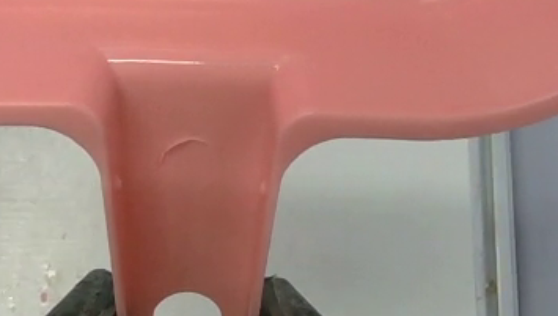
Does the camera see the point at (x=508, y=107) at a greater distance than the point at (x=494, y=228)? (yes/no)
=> no
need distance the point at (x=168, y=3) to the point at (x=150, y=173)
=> 1.1 inches
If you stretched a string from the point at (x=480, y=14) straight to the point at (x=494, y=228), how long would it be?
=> 14.1 inches
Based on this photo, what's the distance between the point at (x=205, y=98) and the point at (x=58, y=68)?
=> 0.8 inches
